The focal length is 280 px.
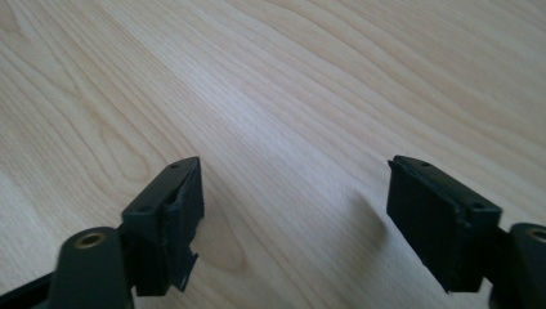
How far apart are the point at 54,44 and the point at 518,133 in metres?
0.23

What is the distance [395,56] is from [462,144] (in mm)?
57

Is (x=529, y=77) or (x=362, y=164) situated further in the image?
(x=529, y=77)

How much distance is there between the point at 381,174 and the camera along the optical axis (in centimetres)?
11.9

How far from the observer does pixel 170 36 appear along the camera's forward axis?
144mm

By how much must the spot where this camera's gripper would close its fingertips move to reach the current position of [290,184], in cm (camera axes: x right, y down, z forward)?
(-0.2, 0.6, 0.1)

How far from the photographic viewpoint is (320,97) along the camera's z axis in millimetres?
133

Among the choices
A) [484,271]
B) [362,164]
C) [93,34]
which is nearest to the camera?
[484,271]

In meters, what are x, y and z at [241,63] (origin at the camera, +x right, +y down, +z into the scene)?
(-0.015, -0.045, 0.139)

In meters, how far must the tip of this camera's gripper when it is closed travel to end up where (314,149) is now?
0.01

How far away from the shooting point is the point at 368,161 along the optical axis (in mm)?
121

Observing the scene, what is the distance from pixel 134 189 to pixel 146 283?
0.05m

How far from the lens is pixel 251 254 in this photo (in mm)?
102

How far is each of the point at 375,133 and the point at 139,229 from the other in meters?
0.10

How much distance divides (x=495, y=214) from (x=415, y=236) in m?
0.02

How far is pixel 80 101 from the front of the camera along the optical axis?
0.12 m

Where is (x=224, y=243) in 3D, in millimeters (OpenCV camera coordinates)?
(-18, 33, 103)

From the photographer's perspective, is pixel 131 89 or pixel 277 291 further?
pixel 131 89

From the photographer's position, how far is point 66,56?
0.13 meters

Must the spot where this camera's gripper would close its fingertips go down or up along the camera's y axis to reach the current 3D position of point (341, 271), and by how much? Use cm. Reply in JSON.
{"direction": "down", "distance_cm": 3.6}

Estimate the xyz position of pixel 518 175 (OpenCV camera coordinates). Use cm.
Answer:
(10.8, 1.0, 12.2)

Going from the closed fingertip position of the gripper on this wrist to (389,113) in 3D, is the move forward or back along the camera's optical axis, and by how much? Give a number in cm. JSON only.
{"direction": "forward", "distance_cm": 2.0}

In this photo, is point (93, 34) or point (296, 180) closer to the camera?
point (296, 180)

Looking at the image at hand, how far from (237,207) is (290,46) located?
88 mm

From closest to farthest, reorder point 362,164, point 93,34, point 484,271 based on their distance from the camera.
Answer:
point 484,271 → point 362,164 → point 93,34

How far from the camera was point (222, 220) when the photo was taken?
0.348 feet

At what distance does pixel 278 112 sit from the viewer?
128mm
